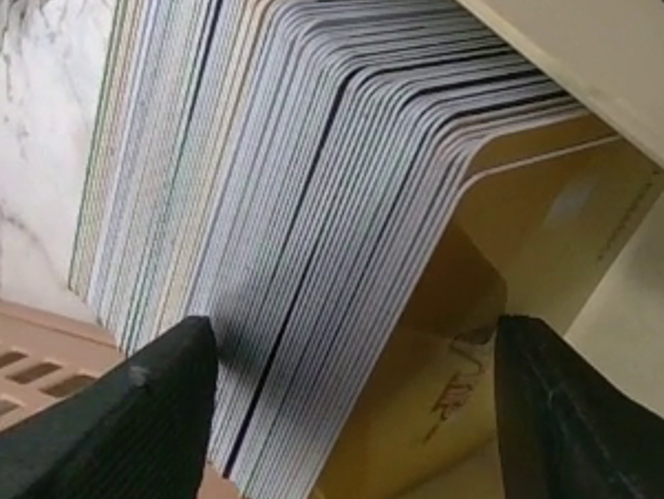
[request] Taking depth into account, what's the distance between point (345,299) and point (532,9)?
A: 5 centimetres
B: 2 centimetres
[reply] A: 5 centimetres
[request] Taking depth into account, what's the distance between point (362,252) and point (623,40)?
A: 4 centimetres
B: 3 centimetres
[reply] A: 4 centimetres
[request] Taking depth into account, what's the distance between point (627,241) and point (181,111)?
A: 60 centimetres
B: 15 centimetres
C: 30 centimetres
D: 8 centimetres
[reply] D: 8 centimetres
[request] How far into the scene is point (627,241), counting from the camera?
A: 7 centimetres
B: 16 centimetres
[reply] B: 16 centimetres
[request] From where the camera stands, is point (603,462) or point (345,299) closer?
A: point (345,299)
B: point (603,462)
[reply] B: point (603,462)
[request] Depth reading at point (623,40)?
A: 12 centimetres
B: 22 centimetres
[reply] A: 12 centimetres
